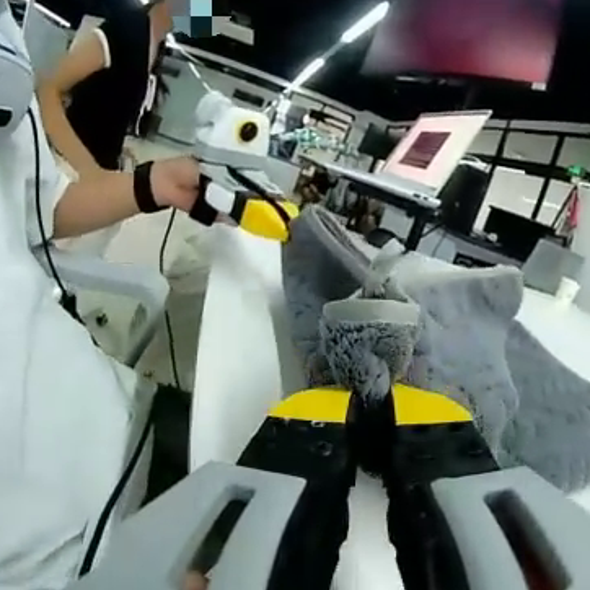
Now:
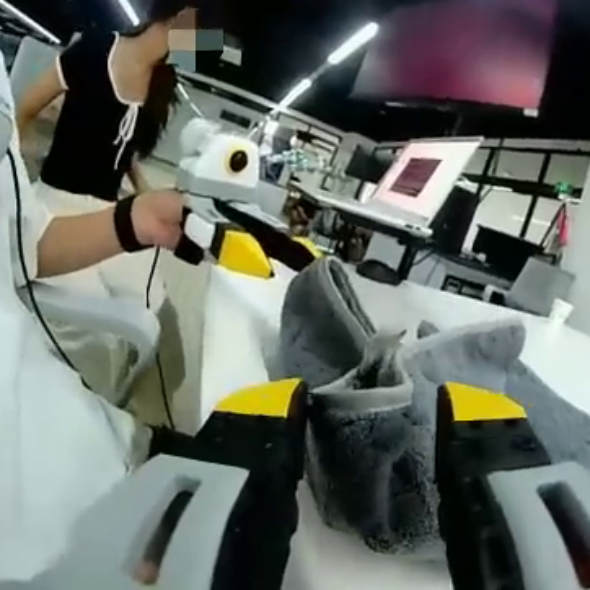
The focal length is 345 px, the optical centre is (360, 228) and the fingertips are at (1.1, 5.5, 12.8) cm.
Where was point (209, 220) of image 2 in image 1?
[229, 189]
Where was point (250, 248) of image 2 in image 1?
[269, 215]
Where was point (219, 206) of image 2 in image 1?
[232, 173]
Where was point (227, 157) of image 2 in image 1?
[238, 127]
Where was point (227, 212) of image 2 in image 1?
[240, 180]
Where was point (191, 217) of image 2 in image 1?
[212, 186]
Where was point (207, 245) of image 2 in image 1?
[227, 211]
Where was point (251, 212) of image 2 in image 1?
[258, 178]
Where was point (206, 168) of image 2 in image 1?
[218, 138]
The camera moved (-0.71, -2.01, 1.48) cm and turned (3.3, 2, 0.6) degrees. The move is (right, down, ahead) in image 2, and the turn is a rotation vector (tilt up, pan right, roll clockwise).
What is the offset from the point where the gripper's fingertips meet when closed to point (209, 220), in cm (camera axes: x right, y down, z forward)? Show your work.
Match in image 1: (229, 189)
Lens distortion: too large to triangulate
Depth by eye ≈ 25.7 cm
Right of the camera ≈ -12.1 cm
Down from the camera ≈ -0.6 cm
Offset = (right, down, depth) - fingertips = (-12.1, -0.6, 25.7) - (1.1, 5.5, 12.8) = (-13.2, -6.1, 12.9) cm
If I closed now, would that point be between the fingertips? no
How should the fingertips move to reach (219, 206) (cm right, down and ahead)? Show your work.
Match in image 1: (232, 173)
Lens distortion: too large to triangulate
Depth by eye ≈ 31.1 cm
Right of the camera ≈ -13.6 cm
Down from the camera ≈ -2.1 cm
Offset = (right, down, depth) - fingertips = (-13.6, -2.1, 31.1) - (1.1, 5.5, 12.8) = (-14.7, -7.6, 18.3) cm
If I closed now, would that point be between the fingertips? no
